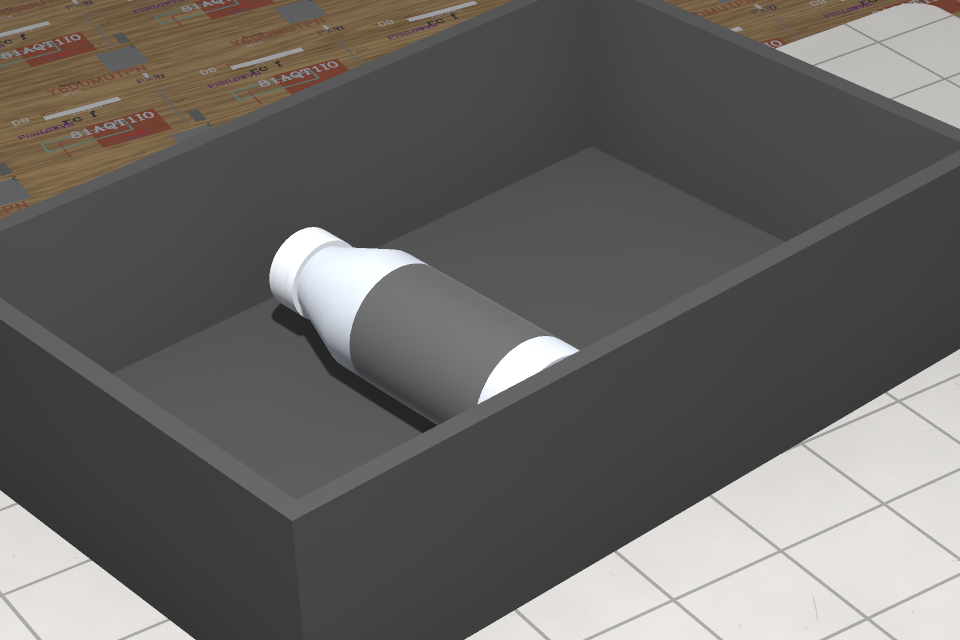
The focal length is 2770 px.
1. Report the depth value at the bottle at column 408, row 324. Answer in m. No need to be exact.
0.91
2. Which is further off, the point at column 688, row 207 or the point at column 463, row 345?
point at column 688, row 207
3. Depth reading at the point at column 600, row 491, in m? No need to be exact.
0.85
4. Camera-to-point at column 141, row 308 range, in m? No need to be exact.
0.96
